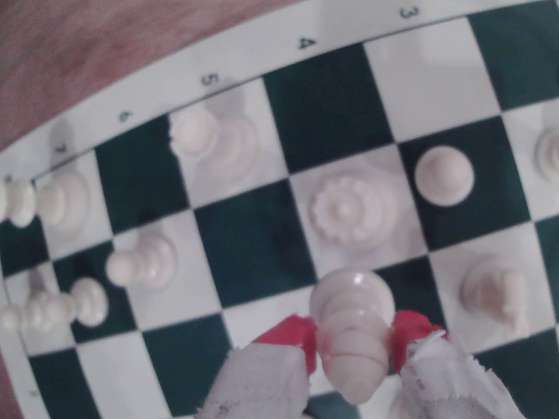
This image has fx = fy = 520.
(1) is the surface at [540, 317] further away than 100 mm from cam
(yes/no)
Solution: yes
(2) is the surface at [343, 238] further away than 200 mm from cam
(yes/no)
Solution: no
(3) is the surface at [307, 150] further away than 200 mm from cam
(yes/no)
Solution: no
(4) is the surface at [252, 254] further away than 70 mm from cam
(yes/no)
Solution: yes
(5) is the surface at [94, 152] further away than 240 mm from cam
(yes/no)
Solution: no
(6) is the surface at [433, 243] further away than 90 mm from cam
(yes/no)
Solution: yes
